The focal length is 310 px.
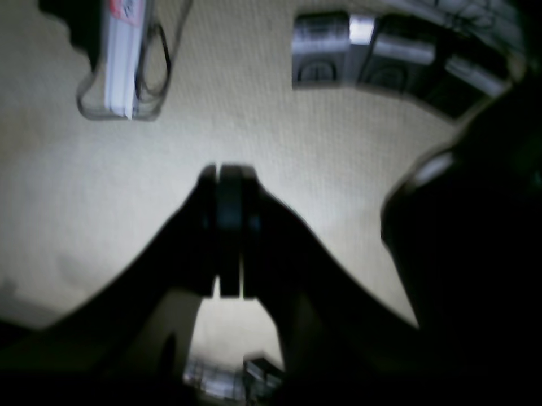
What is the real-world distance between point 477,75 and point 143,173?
0.737m

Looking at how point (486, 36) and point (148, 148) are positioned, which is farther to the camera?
point (148, 148)

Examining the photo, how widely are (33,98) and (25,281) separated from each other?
0.908 metres

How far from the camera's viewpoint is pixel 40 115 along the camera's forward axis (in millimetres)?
691

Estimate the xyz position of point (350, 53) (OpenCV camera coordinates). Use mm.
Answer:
(137, -262, 562)

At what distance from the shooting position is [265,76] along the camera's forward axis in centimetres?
61.5

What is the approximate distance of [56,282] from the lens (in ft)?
3.854

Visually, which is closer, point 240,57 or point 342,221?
point 240,57

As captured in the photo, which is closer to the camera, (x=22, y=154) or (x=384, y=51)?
(x=384, y=51)

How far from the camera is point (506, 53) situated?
21.76 inches

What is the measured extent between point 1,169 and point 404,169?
1.078 m

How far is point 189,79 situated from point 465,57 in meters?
0.496

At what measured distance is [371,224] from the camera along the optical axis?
84.6 cm

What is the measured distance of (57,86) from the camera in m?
0.644

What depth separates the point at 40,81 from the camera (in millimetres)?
638

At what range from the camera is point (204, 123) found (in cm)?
68.6

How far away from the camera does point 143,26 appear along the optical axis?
0.519 m

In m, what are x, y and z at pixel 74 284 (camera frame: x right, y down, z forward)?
(-0.799, 0.332, 1.172)

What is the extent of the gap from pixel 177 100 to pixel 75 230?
24.38 inches

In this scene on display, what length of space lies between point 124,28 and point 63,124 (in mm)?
337

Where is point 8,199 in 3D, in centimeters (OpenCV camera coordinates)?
(-82.1, -1.1, 87.8)
